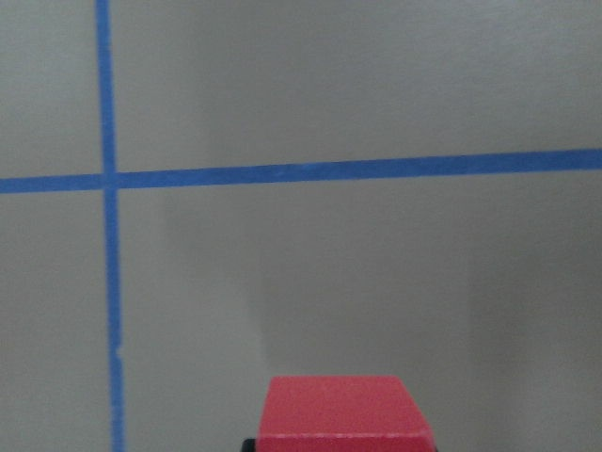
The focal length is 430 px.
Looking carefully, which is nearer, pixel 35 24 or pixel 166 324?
pixel 166 324

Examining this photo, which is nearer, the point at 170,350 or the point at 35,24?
the point at 170,350

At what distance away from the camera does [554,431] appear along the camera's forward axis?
8.10 inches

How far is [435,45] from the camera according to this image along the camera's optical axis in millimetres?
220

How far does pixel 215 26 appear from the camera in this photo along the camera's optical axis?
0.249m

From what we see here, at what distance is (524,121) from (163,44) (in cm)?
20.4

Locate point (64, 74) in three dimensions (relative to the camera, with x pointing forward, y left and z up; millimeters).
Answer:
(274, 150, 95)

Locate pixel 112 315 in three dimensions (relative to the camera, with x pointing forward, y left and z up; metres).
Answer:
(0.266, 0.116, -0.056)

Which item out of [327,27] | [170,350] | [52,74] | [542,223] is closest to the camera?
[542,223]

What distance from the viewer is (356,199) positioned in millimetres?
230

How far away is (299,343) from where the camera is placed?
23.7cm

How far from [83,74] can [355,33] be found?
170 mm

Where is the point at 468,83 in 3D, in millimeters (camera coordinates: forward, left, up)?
(216, -84, 70)

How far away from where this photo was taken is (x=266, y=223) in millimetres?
242

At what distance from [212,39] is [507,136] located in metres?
0.169

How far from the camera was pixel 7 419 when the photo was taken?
285mm

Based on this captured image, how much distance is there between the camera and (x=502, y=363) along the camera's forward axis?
211 millimetres

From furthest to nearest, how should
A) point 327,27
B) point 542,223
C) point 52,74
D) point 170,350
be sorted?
point 52,74 > point 170,350 > point 327,27 > point 542,223

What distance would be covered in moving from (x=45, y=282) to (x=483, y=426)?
0.269 m

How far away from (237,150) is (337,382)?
14.1 cm

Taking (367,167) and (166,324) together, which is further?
(166,324)

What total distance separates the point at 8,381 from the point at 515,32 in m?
0.365

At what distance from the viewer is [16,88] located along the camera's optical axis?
0.283 m
